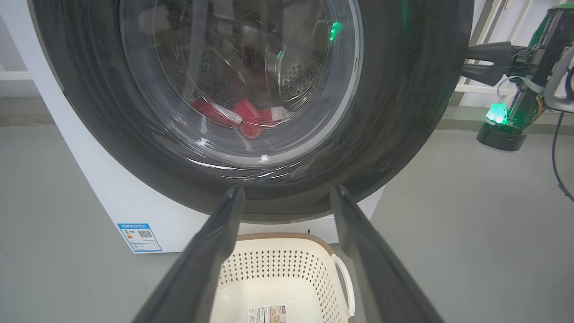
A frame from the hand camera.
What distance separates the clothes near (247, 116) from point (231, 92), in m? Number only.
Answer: 0.056
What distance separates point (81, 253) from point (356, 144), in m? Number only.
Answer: 0.759
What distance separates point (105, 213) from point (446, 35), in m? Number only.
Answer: 0.930
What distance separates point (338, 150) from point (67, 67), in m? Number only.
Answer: 0.388
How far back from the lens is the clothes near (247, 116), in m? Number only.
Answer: 0.453
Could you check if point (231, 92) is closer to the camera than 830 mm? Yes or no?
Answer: yes
